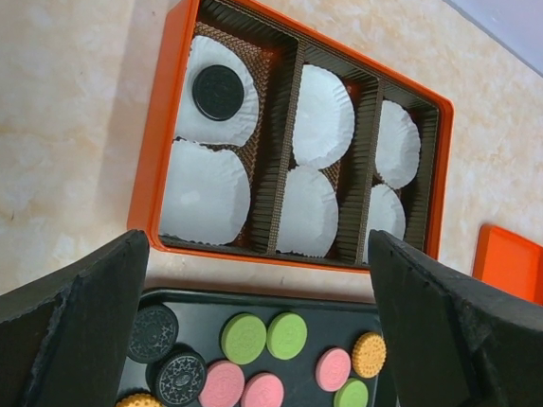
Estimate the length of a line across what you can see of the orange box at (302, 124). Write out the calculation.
Physical size ≈ 20.2 cm
Endpoints: (278, 263), (319, 33)
Apparent size = sqrt((319 - 278)^2 + (263 - 33)^2) = 234 px
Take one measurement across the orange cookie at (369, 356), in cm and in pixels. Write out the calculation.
Physical size ≈ 5.1 cm
Endpoints: (369, 332), (369, 378)
Apparent size = 378 - 332 = 46 px
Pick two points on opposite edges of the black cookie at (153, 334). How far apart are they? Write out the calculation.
Physical size ≈ 4.4 cm
Endpoints: (147, 362), (161, 305)
Apparent size = sqrt((161 - 147)^2 + (362 - 305)^2) = 59 px
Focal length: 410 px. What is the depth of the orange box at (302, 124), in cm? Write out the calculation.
Distance = focal length * physical size / apparent size = 410 * 20.2 / 234 = 35.4 cm
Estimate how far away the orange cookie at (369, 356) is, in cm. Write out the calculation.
Distance = focal length * physical size / apparent size = 410 * 5.1 / 46 = 45.5 cm
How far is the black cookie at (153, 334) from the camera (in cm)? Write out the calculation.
Distance = focal length * physical size / apparent size = 410 * 4.4 / 59 = 30.6 cm
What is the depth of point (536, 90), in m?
0.696
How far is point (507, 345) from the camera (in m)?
0.066
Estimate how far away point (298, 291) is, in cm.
41.4
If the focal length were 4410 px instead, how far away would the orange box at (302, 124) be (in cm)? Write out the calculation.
Distance = focal length * physical size / apparent size = 4410 * 20.2 / 234 = 380.7 cm
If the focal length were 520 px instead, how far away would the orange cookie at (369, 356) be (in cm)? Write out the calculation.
Distance = focal length * physical size / apparent size = 520 * 5.1 / 46 = 57.7 cm
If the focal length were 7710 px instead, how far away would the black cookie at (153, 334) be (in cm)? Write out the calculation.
Distance = focal length * physical size / apparent size = 7710 * 4.4 / 59 = 575.0 cm
